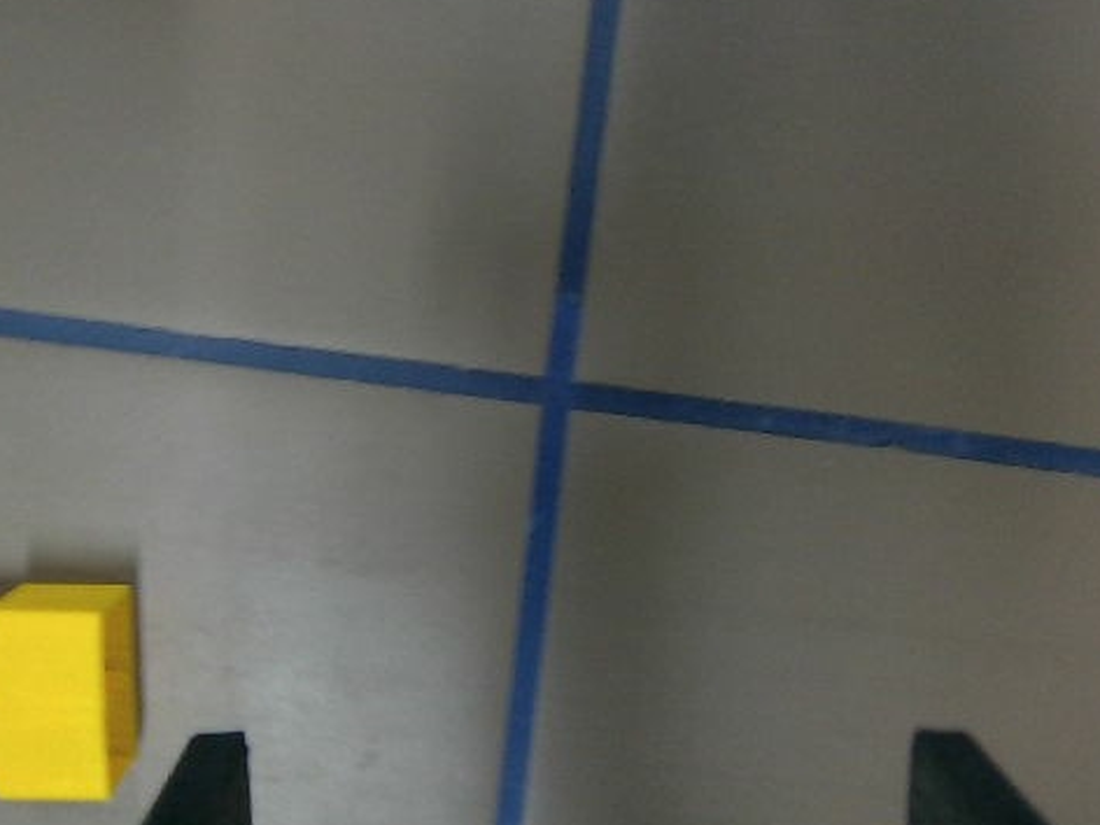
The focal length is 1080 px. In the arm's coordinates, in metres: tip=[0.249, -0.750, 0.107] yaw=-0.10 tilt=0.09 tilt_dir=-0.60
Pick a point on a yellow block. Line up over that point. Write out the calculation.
Yellow block: pixel (47, 728)
Going straight down, the gripper lands at: (500, 450)
Offset right in the image ≈ -0.143 m
Offset up in the image ≈ -0.078 m
Image right, in the arm's axes = (cos(yaw), sin(yaw)) = (cos(-0.10), sin(-0.10)) = (0.995, -0.100)
Image up, in the arm's axes = (-sin(yaw), cos(yaw)) = (0.100, 0.995)
Move = offset right · image right + offset up · image up = -0.143 · (0.995, -0.100) + (-0.078) · (0.100, 0.995) = (-0.150, -0.063) m
Goal = tip + move = (0.249, -0.750) + (-0.150, -0.063) = (0.099, -0.813) m
Distance to move = √((-0.150)² + (-0.063)²) = 0.163 m
Lined up to begin with (within 0.02 m)? 0.163 ≥ 0.02, so no
